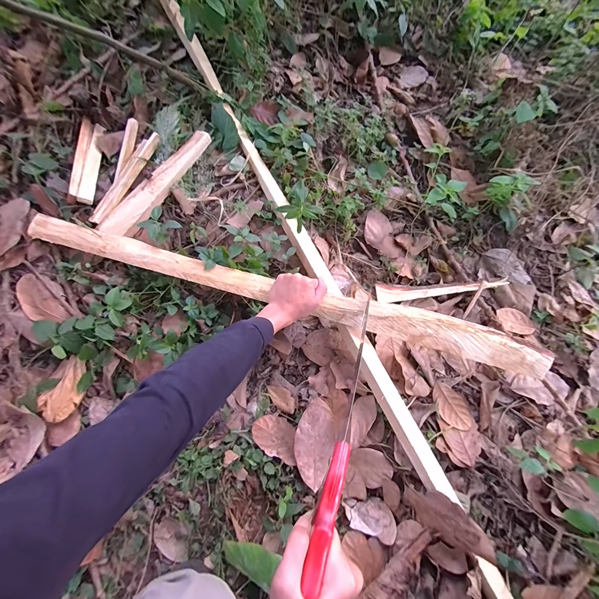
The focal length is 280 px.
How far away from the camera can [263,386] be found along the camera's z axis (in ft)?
2.009

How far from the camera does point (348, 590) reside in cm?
25.5

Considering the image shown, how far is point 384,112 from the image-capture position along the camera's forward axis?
2.655ft

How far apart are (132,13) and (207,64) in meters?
0.377

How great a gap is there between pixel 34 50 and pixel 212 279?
88.5 centimetres

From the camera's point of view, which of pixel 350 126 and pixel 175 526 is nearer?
pixel 175 526

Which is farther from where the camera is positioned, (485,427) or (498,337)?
(485,427)

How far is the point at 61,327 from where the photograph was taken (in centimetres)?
57.0

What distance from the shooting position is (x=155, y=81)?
2.427 ft

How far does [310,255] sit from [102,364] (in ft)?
1.598

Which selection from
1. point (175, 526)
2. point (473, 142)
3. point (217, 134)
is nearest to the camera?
point (175, 526)

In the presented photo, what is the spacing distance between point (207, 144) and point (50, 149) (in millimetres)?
389

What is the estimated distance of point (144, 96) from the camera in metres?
0.710

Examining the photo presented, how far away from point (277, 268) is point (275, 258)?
0.081 ft

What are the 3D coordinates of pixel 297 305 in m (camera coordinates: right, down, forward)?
(-0.004, 0.011, 0.523)

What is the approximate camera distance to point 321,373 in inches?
24.28

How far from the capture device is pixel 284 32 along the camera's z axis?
0.813 m

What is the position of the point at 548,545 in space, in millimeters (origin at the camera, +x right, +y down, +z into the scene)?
(454, 448, 515)

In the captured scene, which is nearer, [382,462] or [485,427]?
[382,462]

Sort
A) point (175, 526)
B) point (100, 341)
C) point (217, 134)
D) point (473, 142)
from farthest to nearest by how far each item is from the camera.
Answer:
point (473, 142) > point (217, 134) > point (100, 341) > point (175, 526)

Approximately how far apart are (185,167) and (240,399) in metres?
0.556

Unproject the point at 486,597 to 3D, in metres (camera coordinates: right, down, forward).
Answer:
(0.305, 0.484, 0.459)

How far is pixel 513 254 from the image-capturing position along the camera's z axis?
73.8 centimetres
